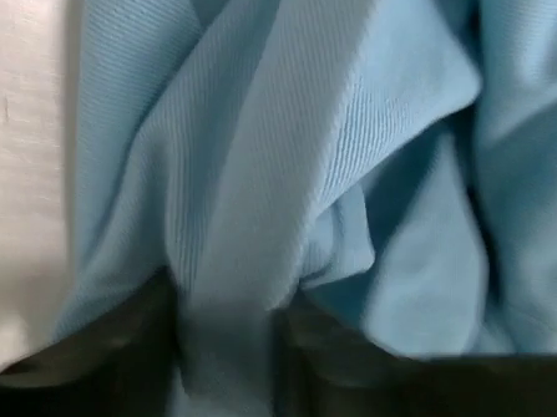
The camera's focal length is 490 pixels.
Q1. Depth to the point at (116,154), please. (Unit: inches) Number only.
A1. 5

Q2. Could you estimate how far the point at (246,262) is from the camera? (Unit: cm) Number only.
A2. 11

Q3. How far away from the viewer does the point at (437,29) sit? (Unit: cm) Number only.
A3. 14

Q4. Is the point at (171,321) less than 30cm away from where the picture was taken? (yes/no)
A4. yes

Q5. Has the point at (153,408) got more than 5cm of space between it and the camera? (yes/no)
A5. yes

